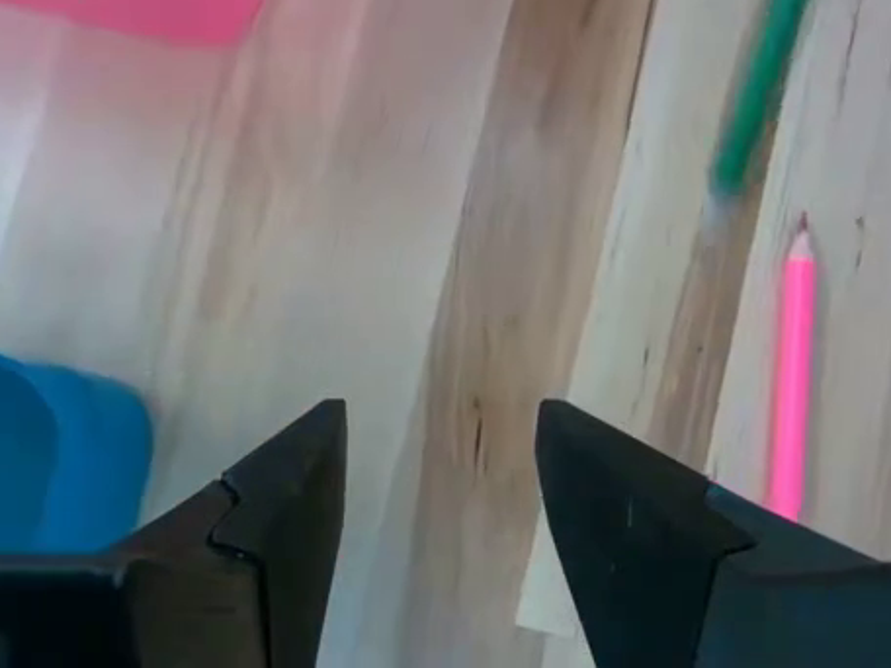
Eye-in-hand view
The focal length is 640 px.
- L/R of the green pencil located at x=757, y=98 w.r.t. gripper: right
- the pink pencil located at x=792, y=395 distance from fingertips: 13.3 centimetres
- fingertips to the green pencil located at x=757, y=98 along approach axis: 11.2 centimetres
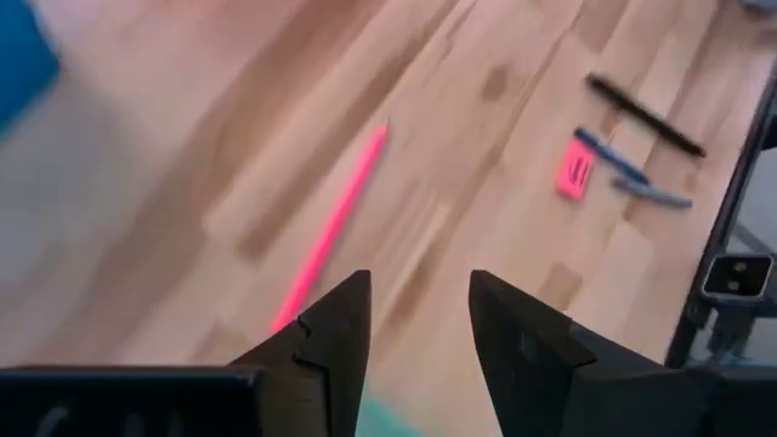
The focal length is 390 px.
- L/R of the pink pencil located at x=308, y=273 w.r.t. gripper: left
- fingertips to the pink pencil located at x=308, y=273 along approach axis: 13.5 centimetres
